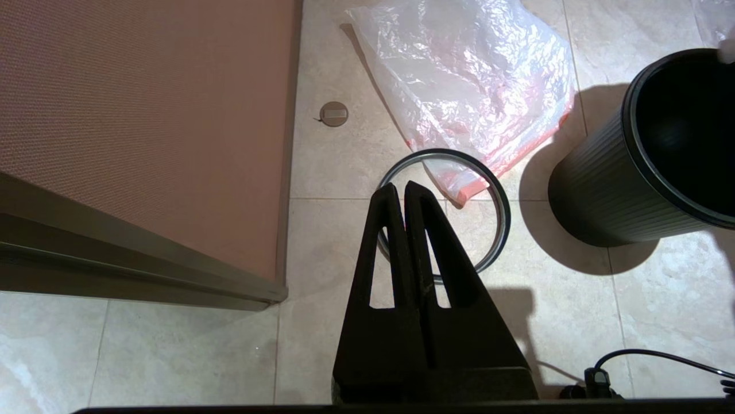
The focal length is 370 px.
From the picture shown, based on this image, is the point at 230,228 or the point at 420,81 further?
the point at 420,81

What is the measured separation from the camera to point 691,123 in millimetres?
611

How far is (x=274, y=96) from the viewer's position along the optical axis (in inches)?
23.79

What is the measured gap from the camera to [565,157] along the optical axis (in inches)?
27.63

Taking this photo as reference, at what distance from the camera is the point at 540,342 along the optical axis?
667mm

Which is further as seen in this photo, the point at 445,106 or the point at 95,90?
the point at 445,106

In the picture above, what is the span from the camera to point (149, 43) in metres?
0.230

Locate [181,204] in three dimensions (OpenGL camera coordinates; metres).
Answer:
(-0.140, 0.005, -0.282)

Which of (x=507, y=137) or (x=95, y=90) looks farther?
(x=507, y=137)

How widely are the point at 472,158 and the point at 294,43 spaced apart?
438 millimetres

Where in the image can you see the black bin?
[603,189]

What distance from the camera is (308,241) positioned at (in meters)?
0.710

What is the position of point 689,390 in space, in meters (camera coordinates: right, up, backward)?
(0.566, -0.313, -0.645)

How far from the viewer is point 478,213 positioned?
730 millimetres

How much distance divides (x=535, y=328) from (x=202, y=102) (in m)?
0.648

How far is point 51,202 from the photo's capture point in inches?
6.15

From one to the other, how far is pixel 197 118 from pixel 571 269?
0.684 metres

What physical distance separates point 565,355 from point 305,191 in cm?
56.8
